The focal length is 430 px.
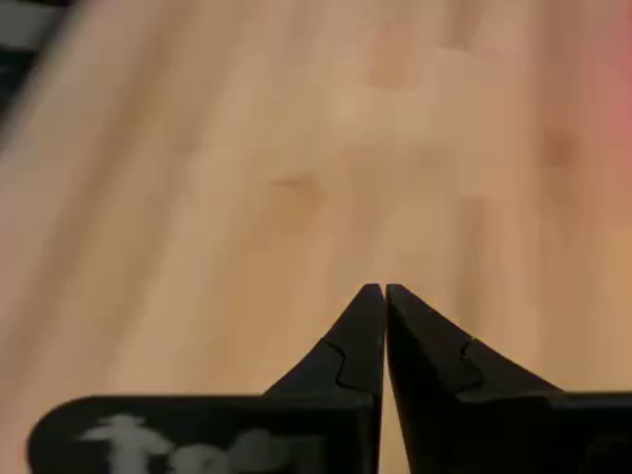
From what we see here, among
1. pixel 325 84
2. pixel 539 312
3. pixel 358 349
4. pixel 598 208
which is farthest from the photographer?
pixel 325 84

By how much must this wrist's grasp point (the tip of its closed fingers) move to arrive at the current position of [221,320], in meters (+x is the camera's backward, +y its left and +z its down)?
(-0.139, 0.072, 0.029)

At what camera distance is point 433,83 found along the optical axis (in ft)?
1.012

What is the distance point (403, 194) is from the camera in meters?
0.272

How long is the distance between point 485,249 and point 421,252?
1.54 inches

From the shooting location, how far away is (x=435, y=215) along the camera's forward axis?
265mm

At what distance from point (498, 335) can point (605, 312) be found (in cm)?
6.6

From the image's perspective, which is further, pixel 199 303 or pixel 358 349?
pixel 199 303

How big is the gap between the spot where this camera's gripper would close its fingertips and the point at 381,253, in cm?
15.0

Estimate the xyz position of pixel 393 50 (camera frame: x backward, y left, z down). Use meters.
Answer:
(-0.324, -0.060, -0.143)

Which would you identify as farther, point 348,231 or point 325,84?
point 325,84

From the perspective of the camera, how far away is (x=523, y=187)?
26.9 cm

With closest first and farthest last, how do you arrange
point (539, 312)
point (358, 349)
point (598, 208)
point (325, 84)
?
point (358, 349), point (539, 312), point (598, 208), point (325, 84)

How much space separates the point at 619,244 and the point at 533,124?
9.9cm

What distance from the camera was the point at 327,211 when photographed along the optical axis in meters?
0.271

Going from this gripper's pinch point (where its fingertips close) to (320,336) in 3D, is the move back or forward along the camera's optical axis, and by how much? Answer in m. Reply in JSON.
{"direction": "forward", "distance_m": 0.132}

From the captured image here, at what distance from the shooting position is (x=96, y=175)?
0.292 metres

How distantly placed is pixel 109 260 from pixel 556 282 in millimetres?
267

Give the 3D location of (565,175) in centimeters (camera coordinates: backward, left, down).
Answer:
(-27.1, -16.6, -4.1)

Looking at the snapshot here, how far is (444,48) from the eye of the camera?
323 millimetres

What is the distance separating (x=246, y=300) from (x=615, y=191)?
0.805ft

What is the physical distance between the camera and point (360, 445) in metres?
0.035

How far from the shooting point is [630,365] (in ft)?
0.723

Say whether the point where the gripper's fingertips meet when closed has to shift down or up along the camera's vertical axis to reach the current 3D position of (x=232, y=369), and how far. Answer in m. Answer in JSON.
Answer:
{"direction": "down", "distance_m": 0.053}

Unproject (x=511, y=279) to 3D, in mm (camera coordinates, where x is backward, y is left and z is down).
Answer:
(-245, -116, 25)

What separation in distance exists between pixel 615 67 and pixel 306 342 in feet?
1.004

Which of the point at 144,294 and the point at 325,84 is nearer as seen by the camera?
the point at 144,294
